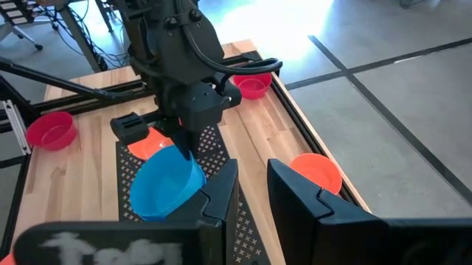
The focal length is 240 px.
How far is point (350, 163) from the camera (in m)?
1.541
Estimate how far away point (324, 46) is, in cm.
237.3
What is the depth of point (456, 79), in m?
1.990
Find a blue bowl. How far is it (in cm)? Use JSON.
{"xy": [169, 179], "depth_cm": 42.2}
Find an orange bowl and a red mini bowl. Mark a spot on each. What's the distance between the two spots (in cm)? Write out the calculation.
Orange bowl: at (313, 165), depth ≈ 58.2 cm
Red mini bowl: at (51, 132), depth ≈ 68.8 cm
Gap in the image plane ≈ 72.2 cm
Depth gap = 68.8 - 58.2 = 10.6 cm
Total distance = sqrt(gap in the image plane^2 + depth gap^2) = sqrt(72.2^2 + 10.6^2) = 73.0 cm
